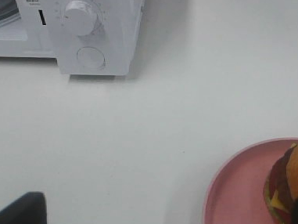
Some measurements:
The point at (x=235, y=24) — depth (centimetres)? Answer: The point at (x=235, y=24) sits about 61.4 cm away.
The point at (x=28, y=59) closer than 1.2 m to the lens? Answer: Yes.
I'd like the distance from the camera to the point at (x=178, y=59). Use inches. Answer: That's 22.1 in.
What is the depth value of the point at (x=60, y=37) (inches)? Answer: About 19.3 in.
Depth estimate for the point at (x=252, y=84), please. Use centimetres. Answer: Around 51.2 cm.
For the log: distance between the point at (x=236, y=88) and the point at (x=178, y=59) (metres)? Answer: Somewhere around 0.101 m.
